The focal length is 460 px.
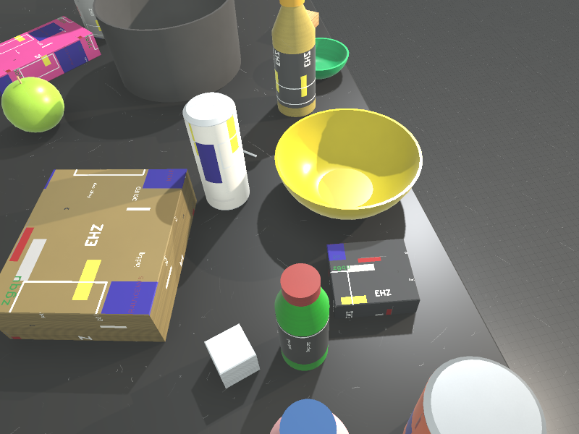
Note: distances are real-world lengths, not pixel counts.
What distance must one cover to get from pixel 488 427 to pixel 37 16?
99.8 cm

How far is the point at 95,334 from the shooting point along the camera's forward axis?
0.440 meters

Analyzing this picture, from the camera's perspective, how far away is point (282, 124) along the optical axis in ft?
2.120

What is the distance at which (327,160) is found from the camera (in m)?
0.584

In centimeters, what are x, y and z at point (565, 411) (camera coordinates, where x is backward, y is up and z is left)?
(-122.8, -51.6, -73.3)

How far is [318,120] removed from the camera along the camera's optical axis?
56.9 cm

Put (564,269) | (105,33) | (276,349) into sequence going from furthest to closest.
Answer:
(564,269) > (105,33) > (276,349)

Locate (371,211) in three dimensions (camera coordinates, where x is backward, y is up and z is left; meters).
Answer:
(-0.475, 0.006, -0.084)

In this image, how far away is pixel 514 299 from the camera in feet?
4.732

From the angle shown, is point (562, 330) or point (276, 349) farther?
point (562, 330)

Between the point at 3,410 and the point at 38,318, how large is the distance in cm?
8.6

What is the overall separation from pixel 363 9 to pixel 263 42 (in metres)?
2.119

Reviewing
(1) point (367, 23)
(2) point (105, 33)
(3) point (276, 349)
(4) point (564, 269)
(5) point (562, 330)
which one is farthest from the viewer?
(1) point (367, 23)

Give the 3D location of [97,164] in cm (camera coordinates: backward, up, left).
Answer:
(-61.3, 6.9, 25.4)

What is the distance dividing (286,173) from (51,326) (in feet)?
0.936

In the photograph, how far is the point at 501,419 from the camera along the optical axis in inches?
11.23

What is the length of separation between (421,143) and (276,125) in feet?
4.595

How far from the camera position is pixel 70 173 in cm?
52.4

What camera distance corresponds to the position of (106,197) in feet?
1.633

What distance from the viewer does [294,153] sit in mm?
560

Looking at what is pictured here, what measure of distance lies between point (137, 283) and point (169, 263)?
0.043 meters

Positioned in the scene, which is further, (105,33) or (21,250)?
(105,33)
